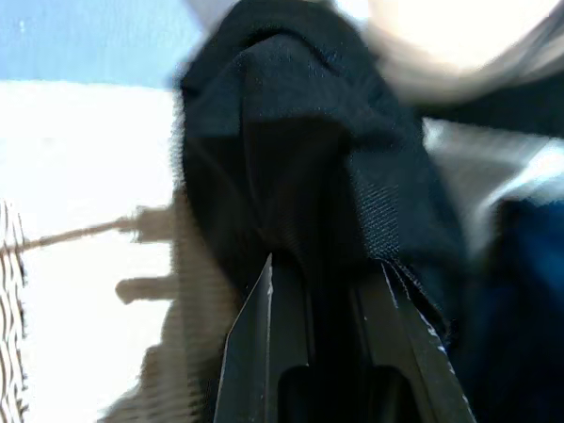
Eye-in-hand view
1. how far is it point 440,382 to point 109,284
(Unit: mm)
167mm
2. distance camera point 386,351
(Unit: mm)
71mm
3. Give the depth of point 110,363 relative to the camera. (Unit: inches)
7.2in
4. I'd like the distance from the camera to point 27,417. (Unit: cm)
16.8cm
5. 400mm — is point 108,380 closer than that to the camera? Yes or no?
yes
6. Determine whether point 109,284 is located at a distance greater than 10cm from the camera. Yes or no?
yes
